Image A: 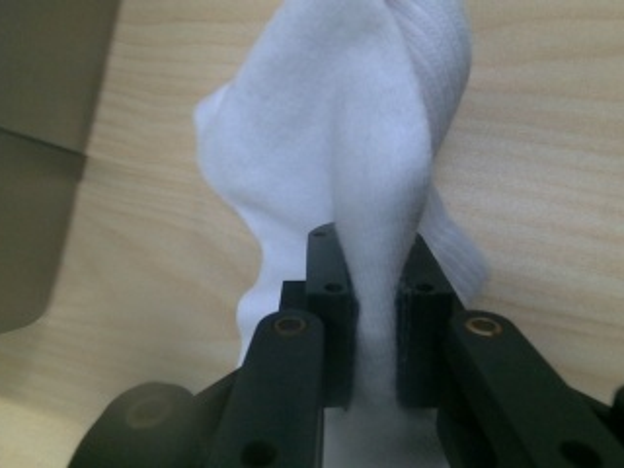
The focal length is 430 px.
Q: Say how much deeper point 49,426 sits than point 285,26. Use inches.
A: 2.8
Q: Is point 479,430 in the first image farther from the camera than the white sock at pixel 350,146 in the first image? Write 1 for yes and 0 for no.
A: 0
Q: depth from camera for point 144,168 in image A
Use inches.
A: 6.3
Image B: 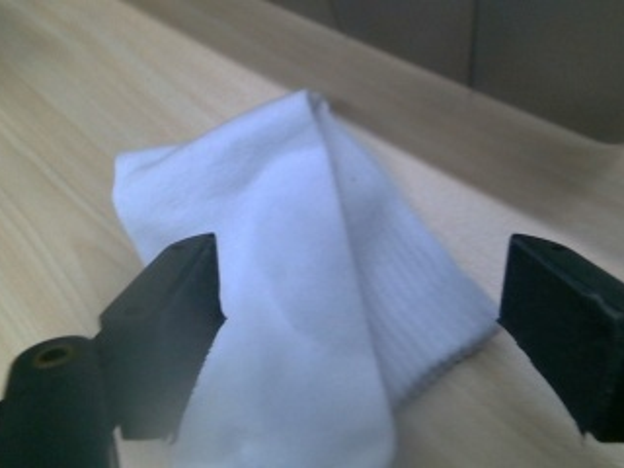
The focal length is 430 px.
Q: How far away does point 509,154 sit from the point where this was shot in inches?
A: 5.5
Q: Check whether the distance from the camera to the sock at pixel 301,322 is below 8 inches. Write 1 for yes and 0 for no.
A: 1
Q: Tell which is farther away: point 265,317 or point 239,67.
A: point 239,67
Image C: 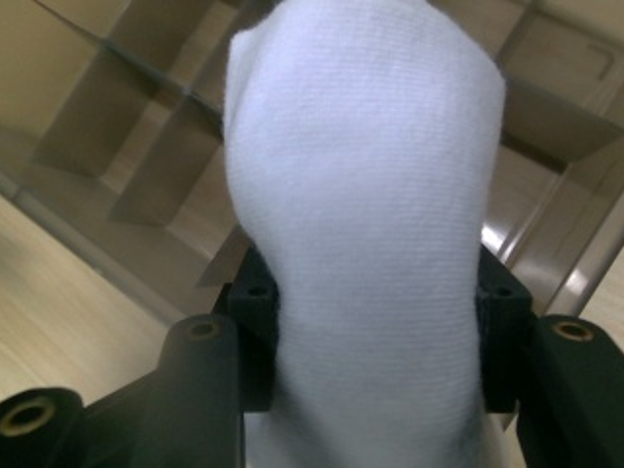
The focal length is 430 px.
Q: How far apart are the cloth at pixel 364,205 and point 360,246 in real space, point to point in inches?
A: 0.3
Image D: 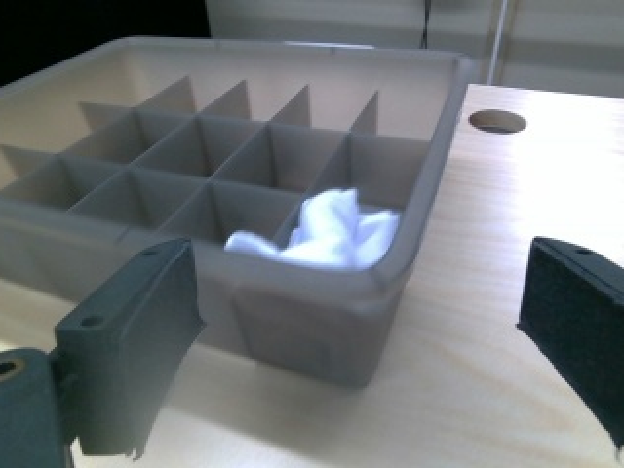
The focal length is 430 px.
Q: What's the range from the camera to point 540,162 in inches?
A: 12.6
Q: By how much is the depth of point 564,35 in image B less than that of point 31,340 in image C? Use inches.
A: 6.4
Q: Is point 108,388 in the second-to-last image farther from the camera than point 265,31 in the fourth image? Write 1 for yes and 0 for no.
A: 0
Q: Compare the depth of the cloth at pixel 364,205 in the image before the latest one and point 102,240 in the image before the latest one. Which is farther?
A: point 102,240 in the image before the latest one
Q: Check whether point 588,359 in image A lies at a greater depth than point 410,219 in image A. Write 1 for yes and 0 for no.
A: 1
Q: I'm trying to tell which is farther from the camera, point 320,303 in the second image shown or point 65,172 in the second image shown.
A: point 65,172 in the second image shown
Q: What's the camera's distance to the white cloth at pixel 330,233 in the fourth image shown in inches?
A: 7.5
